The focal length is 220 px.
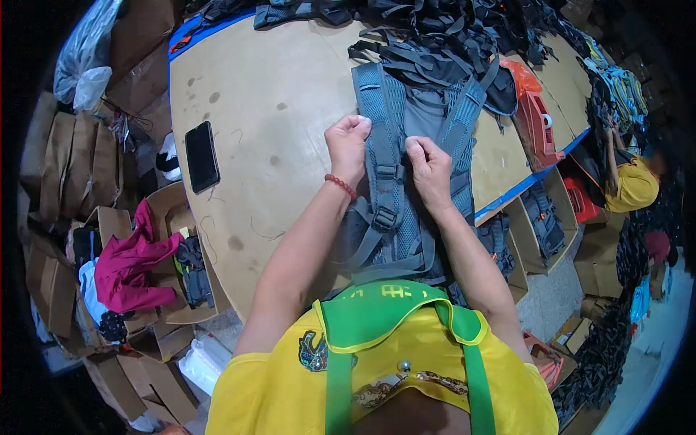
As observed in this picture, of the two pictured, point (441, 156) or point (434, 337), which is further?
point (441, 156)

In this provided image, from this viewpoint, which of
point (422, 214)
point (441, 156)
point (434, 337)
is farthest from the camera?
point (422, 214)

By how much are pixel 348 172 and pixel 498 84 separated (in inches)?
19.34

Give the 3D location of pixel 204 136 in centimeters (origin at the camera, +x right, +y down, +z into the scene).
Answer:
(-36.0, -19.7, 40.1)

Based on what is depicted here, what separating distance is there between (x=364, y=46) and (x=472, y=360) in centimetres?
65.6

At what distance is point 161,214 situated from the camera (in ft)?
3.388

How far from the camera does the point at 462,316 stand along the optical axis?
0.815 feet

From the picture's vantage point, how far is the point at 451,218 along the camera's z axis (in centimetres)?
31.0

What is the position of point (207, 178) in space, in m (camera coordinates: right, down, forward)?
(-0.334, -0.095, 0.403)

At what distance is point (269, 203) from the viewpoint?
1.389 feet

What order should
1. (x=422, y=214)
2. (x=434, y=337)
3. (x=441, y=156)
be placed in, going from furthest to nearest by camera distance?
(x=422, y=214) > (x=441, y=156) > (x=434, y=337)

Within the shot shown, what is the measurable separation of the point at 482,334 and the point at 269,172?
0.456m

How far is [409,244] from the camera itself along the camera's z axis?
1.275 ft

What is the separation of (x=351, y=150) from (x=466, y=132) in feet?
0.782

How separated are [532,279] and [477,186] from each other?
58.70 inches

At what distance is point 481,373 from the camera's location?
0.162 m

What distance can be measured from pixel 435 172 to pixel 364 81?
204 millimetres

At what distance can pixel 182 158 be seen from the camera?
15.70 inches

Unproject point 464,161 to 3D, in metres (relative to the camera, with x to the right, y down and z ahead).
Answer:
(0.206, -0.118, 0.394)

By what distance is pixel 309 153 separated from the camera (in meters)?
0.439

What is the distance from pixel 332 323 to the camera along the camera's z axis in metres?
0.220

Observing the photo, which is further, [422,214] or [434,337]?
[422,214]
